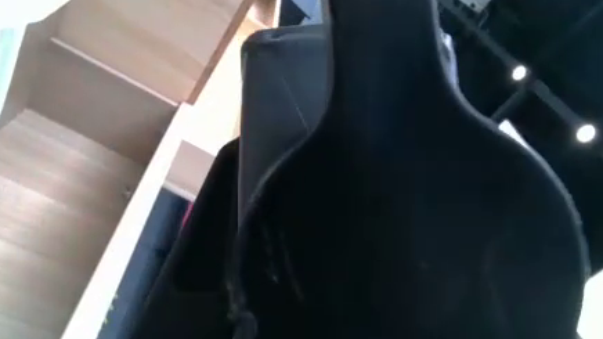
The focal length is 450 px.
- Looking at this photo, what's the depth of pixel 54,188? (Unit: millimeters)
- 652 millimeters
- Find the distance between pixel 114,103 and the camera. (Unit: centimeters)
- 75.4 centimeters
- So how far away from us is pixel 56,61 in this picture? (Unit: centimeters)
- 71.2 centimeters
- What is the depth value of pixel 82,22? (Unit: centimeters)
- 70.4 centimeters
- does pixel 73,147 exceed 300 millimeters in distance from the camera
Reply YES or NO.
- YES
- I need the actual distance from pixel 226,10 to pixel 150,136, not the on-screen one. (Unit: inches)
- 9.9 inches
